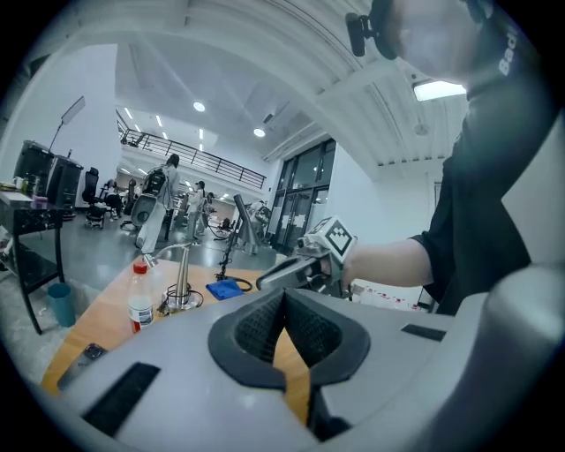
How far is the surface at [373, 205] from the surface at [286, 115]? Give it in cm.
374
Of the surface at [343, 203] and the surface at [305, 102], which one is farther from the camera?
surface at [343, 203]
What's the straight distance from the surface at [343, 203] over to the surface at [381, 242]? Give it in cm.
123
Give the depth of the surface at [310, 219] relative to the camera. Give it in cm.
411
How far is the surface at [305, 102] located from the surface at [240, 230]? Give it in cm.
163
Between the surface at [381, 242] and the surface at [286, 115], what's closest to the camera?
surface at [381, 242]
